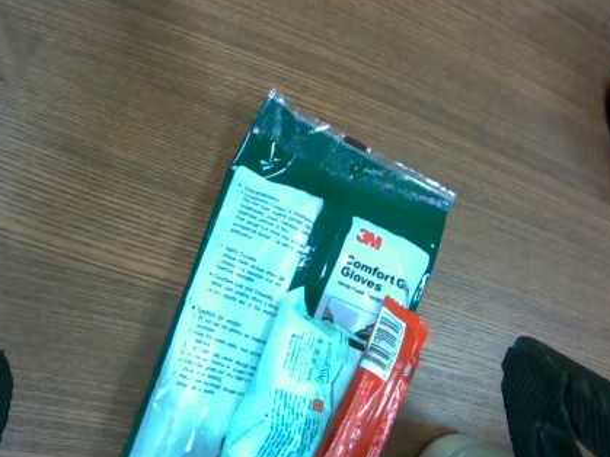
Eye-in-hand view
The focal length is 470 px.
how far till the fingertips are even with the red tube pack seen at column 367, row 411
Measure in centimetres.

Roughly 8.1cm.

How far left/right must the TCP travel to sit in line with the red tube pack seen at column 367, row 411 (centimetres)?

5.1cm to the right, roughly.

